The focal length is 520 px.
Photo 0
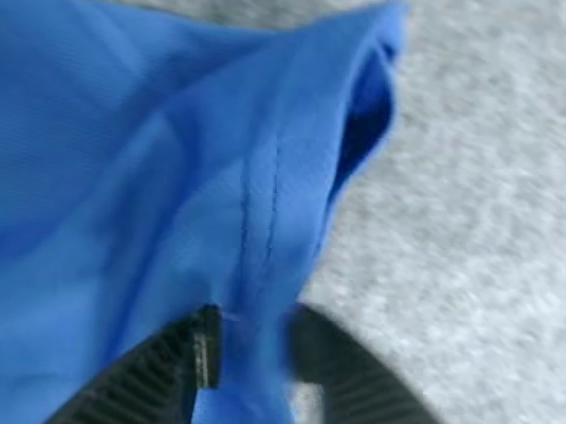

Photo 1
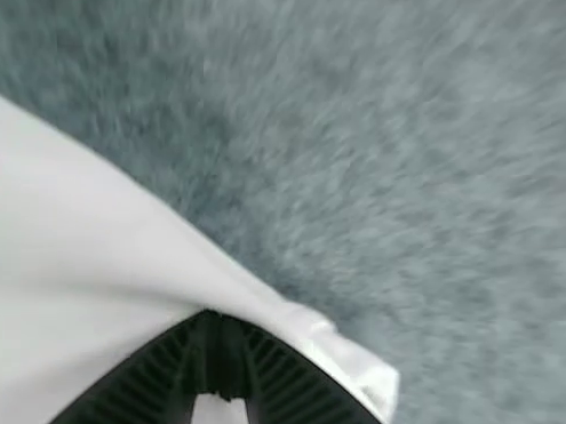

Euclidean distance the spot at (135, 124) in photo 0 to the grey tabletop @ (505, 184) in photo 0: 11 cm
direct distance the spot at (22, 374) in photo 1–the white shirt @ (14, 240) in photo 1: 4 cm
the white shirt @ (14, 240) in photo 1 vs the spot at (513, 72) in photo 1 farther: the spot at (513, 72) in photo 1
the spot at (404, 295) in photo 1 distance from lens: 16 cm
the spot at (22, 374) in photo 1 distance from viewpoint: 13 cm
